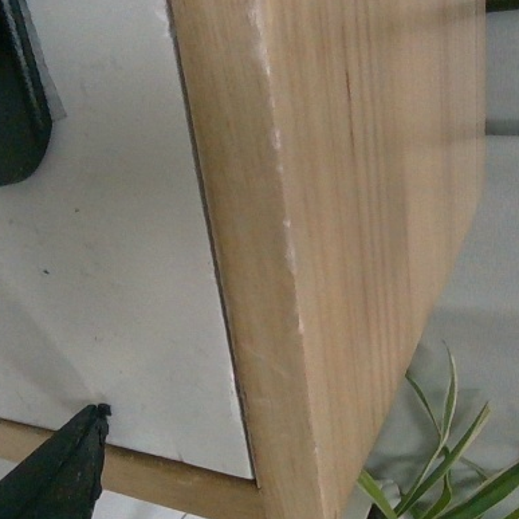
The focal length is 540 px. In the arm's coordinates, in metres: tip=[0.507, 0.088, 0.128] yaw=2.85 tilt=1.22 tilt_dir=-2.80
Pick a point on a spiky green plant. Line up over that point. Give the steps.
Spiky green plant: pixel (436, 499)
Spot straight below the gripper: (303, 410)
Offset right in the image ≈ 0.388 m
Offset up in the image ≈ -0.129 m
Image right, in the arm's axes = (cos(yaw), sin(yaw)) = (cos(2.85), sin(2.85)) = (-0.958, 0.287)
Image up, in the arm's axes = (-sin(yaw), cos(yaw)) = (-0.287, -0.958)
Move = offset right × image right + offset up × image up = 0.388 × (-0.958, 0.287) + (-0.129) × (-0.287, -0.958) = (-0.335, 0.235) m
Goal = tip + move = (0.507, 0.088) + (-0.335, 0.235) = (0.172, 0.323) m
Length of the move = √((-0.335)² + 0.235²) = 0.409 m
Lined up already (within 0.02 m)? 0.409 ≥ 0.02, so no
